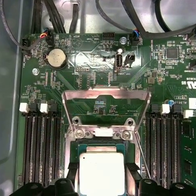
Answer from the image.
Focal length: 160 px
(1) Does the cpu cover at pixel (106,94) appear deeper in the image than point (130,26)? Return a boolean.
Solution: false
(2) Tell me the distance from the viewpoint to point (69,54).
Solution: 0.176 m
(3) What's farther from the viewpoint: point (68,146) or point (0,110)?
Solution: point (68,146)
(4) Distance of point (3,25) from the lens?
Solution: 0.145 m
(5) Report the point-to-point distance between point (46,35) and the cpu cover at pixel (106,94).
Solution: 0.085 m
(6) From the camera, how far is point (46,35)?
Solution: 0.160 m
